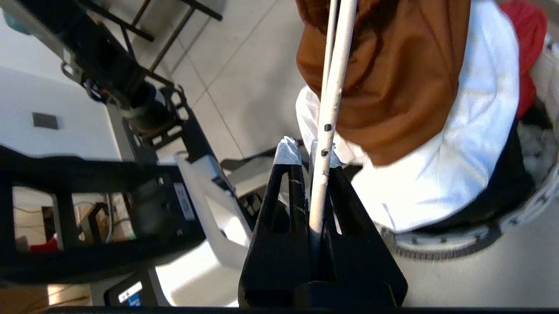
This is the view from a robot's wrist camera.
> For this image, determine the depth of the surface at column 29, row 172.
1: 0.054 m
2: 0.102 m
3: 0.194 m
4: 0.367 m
3
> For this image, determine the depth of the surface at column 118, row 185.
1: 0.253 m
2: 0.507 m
1
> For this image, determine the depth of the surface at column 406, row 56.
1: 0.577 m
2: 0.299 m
2
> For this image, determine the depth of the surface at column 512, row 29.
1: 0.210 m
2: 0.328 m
2
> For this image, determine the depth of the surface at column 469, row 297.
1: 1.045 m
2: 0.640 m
2
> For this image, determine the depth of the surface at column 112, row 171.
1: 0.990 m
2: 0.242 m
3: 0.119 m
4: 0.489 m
2
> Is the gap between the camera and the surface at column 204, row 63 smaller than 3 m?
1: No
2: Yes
2
